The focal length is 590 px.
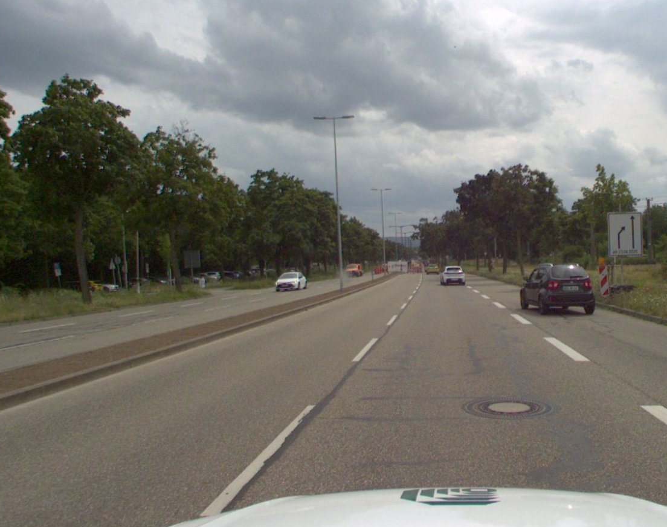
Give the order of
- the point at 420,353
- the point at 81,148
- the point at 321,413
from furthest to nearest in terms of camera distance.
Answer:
the point at 81,148 > the point at 420,353 > the point at 321,413

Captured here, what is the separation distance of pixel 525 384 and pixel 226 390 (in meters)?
3.86

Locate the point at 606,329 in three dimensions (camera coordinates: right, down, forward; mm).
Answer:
(6477, 1541, 12904)

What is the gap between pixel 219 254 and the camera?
72.6 meters

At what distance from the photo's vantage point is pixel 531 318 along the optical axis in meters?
16.1

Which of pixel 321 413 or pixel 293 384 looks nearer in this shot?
pixel 321 413

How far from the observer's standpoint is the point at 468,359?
965 cm

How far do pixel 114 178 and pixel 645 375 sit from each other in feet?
92.6

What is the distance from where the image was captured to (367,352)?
10752 mm

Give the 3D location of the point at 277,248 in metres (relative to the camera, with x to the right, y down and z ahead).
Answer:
(-6.82, -1.92, 81.81)

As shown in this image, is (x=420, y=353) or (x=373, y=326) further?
(x=373, y=326)

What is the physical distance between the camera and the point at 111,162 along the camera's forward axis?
110 ft

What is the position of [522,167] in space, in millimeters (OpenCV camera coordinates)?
(15520, -7766, 45666)

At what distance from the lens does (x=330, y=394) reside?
7.44m

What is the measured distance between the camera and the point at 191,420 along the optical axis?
256 inches

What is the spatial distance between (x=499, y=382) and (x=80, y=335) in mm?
13966

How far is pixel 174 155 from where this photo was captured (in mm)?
45422

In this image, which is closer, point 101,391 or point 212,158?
point 101,391

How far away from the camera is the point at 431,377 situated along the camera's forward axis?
8143mm

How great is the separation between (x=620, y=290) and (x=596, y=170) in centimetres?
759

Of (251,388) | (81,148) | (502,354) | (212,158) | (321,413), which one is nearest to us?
(321,413)

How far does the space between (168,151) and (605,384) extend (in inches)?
1611

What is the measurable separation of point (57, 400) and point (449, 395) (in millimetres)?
4752
